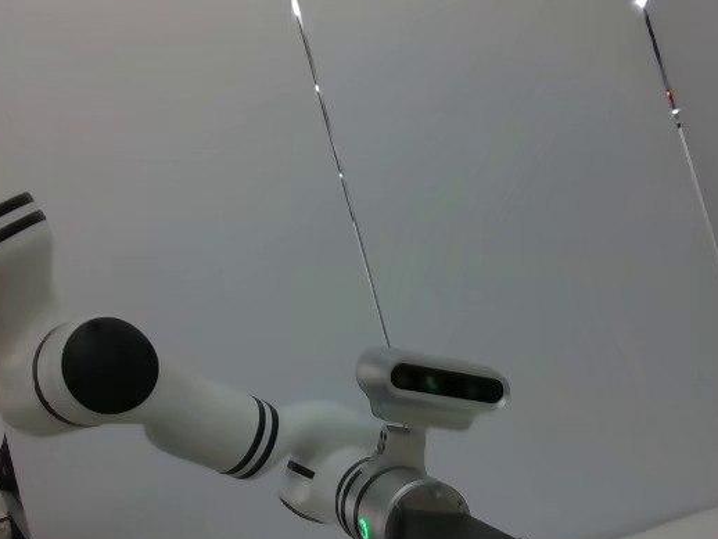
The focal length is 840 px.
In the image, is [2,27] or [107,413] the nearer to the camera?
[107,413]

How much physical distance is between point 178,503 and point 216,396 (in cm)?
35.9

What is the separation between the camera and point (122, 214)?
0.896 meters

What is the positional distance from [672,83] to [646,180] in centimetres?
11.6

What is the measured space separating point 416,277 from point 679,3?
1.373 feet

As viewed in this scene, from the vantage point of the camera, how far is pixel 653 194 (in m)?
0.971

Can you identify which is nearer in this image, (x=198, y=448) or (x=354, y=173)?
(x=198, y=448)

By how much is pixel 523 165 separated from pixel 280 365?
356 millimetres

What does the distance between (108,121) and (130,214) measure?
0.329 ft

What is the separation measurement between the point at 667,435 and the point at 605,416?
76 millimetres

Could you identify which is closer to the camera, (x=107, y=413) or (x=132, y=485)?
(x=107, y=413)

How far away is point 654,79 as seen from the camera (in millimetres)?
987

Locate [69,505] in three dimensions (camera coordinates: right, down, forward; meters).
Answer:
(-0.293, 0.240, 0.865)

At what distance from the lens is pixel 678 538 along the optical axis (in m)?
0.857

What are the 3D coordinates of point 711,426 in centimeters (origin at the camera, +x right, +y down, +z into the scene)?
(40.3, 17.9, 94.9)

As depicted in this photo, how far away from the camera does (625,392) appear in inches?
37.11

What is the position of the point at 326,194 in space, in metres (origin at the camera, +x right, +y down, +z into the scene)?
(-0.036, -0.082, 0.926)

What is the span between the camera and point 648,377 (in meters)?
0.948

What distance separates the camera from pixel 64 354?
505 mm

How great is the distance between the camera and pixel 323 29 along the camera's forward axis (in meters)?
0.944

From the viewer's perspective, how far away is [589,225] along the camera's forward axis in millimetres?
960
